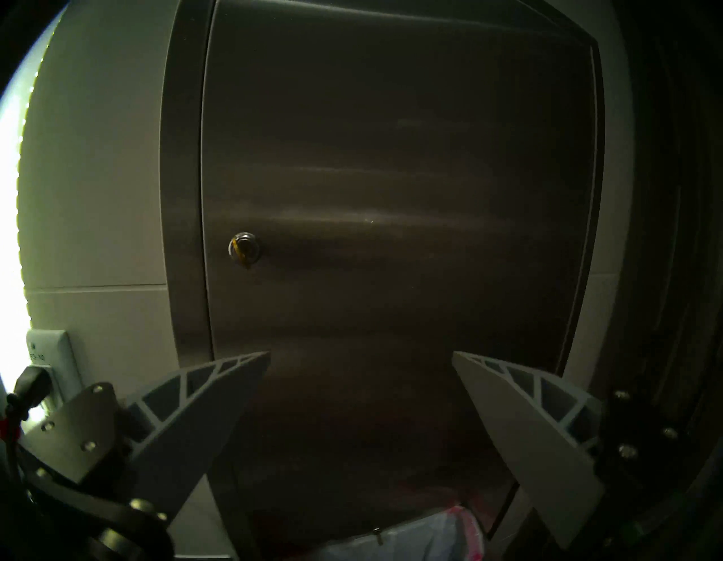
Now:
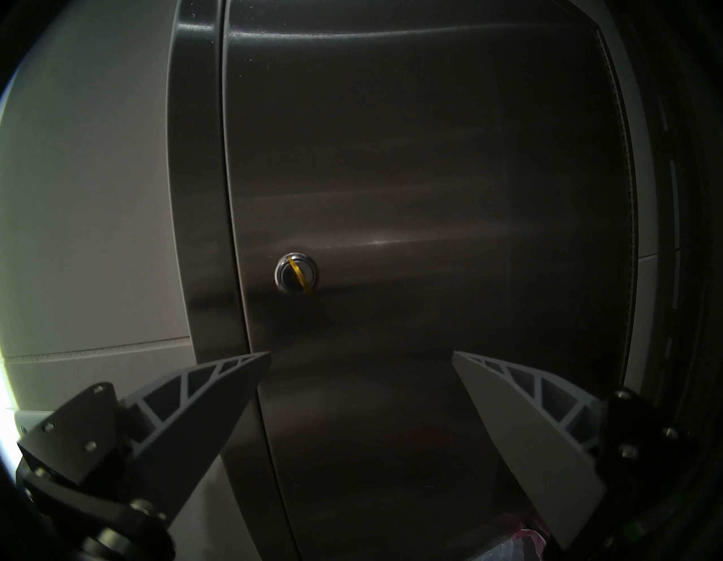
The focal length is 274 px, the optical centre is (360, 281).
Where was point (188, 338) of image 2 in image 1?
[164, 285]
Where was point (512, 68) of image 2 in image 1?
[466, 84]
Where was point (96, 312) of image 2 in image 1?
[103, 260]
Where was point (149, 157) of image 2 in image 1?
[147, 153]
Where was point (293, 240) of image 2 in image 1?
[246, 222]
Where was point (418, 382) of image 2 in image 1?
[340, 341]
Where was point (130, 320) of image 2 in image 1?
[127, 268]
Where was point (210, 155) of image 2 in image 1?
[189, 155]
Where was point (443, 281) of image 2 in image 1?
[367, 266]
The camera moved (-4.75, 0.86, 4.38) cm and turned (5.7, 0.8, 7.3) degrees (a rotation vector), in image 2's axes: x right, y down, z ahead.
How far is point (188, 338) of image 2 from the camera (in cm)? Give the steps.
Match in image 1: (164, 285)
Lens distortion: too large to triangulate
Estimated depth ≈ 12.4 cm
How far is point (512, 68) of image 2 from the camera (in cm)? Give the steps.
Match in image 1: (466, 84)
Lens distortion: too large to triangulate
Estimated depth ≈ 16.9 cm
